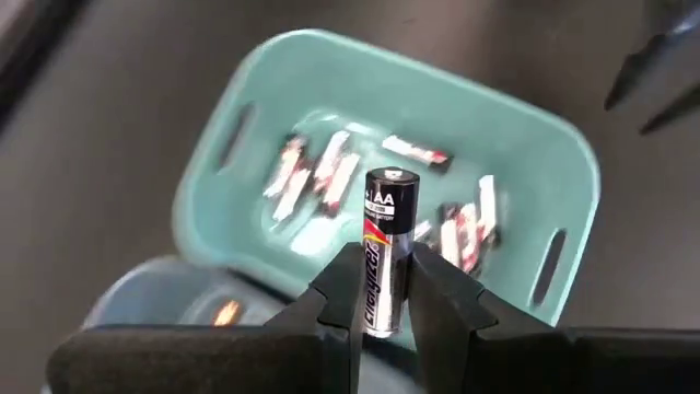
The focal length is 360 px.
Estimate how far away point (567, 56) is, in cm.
27.6
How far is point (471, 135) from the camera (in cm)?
23.6
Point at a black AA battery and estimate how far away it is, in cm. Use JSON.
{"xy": [385, 246], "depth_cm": 10.0}
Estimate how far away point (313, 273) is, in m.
0.249
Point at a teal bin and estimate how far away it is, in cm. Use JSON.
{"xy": [329, 169], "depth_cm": 25.8}
